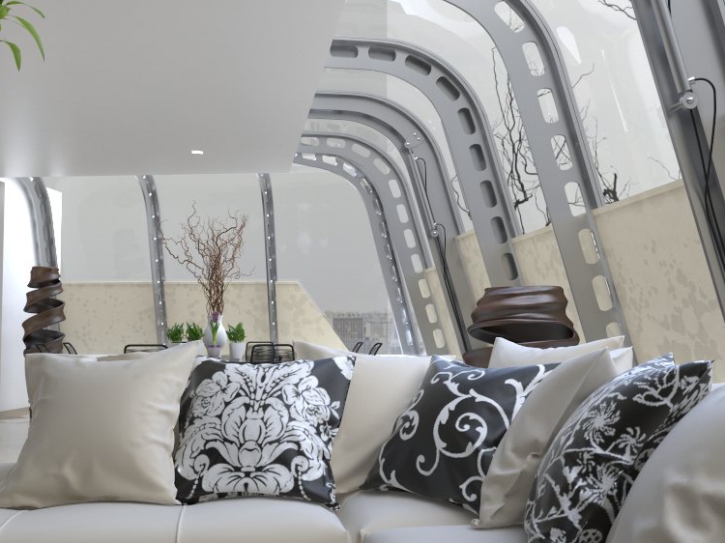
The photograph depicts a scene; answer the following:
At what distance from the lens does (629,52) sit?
4.38m

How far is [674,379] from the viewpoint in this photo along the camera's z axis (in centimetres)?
167

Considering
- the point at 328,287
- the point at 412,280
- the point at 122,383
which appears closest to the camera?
the point at 122,383

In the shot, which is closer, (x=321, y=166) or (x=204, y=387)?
(x=204, y=387)

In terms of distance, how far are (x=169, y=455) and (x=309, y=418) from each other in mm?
439

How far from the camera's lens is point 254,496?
259 cm

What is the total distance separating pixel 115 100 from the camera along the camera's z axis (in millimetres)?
7088

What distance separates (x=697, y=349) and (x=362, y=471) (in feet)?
7.79

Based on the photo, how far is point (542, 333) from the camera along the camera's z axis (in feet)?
15.2

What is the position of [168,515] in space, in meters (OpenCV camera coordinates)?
(-0.54, 0.68, 2.37)

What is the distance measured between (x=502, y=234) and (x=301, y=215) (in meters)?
5.07

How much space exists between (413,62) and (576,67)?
2.04 m

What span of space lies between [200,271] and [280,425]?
30.7ft

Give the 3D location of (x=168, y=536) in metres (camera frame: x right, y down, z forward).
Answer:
(-0.51, 0.69, 2.23)

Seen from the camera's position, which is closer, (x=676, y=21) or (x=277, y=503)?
(x=277, y=503)

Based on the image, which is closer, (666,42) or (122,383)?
(122,383)

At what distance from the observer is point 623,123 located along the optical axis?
4.62 metres

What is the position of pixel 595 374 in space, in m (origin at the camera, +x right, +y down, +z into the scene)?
(0.56, 0.25, 2.05)

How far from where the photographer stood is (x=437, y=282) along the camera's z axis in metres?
9.30

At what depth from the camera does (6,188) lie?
1086 centimetres

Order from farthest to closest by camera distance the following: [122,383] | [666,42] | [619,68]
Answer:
[619,68] > [666,42] > [122,383]

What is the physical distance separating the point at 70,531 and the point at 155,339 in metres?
9.93

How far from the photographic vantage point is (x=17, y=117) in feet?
25.0
